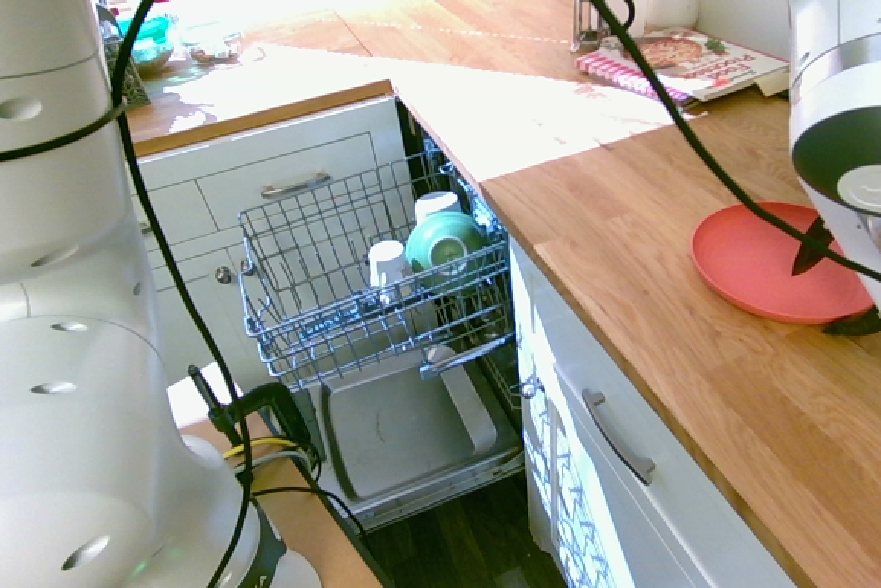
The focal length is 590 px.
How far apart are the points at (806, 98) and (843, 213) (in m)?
0.19
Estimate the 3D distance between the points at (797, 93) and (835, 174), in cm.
5.4
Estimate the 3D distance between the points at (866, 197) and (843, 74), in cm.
7.2
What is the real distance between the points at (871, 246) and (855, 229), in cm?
1.8
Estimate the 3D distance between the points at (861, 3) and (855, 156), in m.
0.09
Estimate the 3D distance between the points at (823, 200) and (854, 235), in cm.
4.0
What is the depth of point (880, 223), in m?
0.41
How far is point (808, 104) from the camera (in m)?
0.33
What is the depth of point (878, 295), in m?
0.47
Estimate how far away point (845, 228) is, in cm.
48.7
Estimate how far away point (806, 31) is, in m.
0.36
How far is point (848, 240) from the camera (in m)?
0.49
